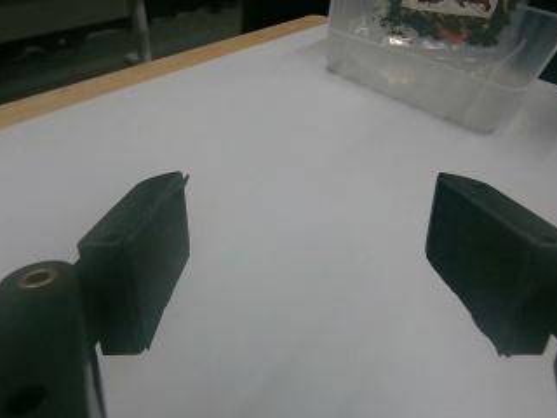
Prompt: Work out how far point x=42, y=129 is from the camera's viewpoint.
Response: 324 millimetres

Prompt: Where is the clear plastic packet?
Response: In the transparent plastic tub

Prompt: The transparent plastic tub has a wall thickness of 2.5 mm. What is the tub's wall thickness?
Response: The tub's wall thickness is 2.5 mm.

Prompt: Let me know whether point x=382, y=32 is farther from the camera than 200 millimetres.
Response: yep

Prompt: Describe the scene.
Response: Two dark gripper fingers are spread open above a white table with a wooden edge. A transparent plastic tub holding a clear packet with dark and reddish contents sits at the top right. The area between the fingers is empty.

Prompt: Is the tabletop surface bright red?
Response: No, the tabletop surface is white.

